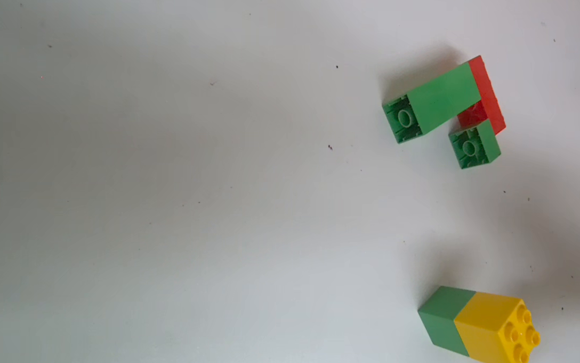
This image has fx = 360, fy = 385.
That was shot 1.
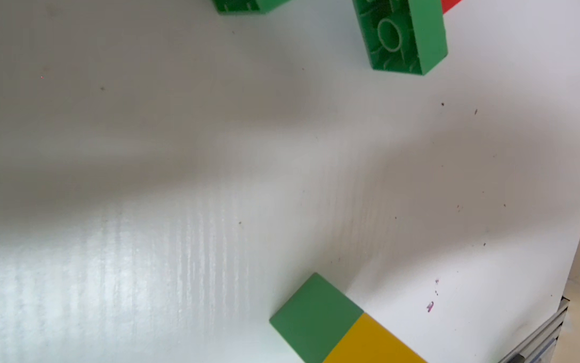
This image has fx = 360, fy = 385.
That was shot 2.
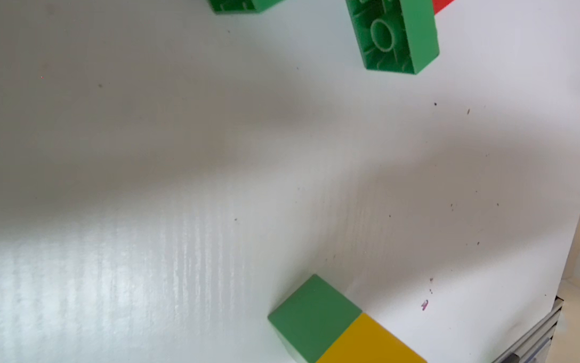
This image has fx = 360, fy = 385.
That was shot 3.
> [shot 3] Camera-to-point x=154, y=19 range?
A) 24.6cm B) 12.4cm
B
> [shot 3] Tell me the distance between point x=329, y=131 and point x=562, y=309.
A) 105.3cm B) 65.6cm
B
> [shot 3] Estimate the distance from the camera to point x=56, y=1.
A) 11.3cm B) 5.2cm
A
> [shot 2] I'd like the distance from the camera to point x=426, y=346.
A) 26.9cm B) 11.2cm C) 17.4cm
A
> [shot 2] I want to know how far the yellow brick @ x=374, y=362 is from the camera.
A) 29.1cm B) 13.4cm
B
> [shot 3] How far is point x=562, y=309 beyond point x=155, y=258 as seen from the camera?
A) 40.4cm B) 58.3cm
A
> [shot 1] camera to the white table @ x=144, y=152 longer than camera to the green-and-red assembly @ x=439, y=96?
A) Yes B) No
B
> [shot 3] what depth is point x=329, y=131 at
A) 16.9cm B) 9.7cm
A
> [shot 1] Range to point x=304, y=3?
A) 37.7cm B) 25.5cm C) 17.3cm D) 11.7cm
B
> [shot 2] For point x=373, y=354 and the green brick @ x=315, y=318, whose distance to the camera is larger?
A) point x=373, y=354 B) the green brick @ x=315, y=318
B
